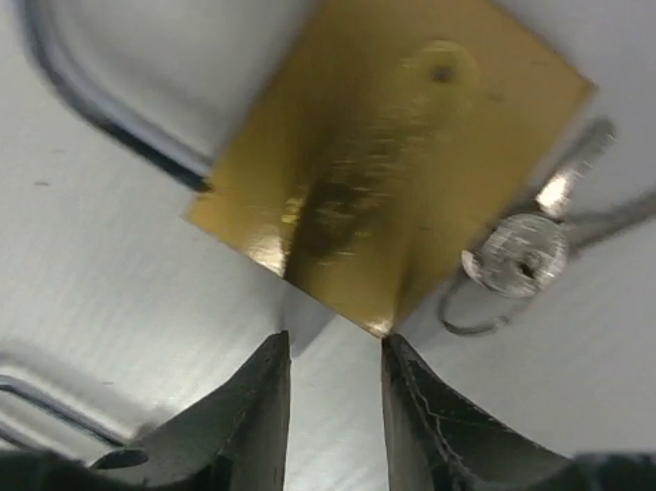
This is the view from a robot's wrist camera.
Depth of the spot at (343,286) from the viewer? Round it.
around 12 centimetres
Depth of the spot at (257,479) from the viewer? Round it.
around 9 centimetres
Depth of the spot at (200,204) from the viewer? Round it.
around 12 centimetres
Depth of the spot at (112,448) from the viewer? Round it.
around 17 centimetres
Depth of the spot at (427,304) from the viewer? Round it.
around 14 centimetres
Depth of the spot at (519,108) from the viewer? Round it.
around 11 centimetres
